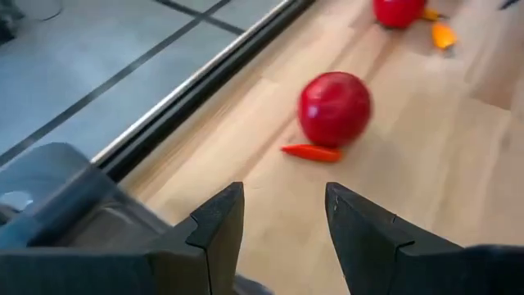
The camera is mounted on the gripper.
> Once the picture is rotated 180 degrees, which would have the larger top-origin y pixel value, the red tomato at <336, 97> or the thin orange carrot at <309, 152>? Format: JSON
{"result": "the red tomato"}
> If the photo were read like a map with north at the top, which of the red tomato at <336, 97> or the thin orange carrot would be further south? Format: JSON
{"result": "the thin orange carrot"}
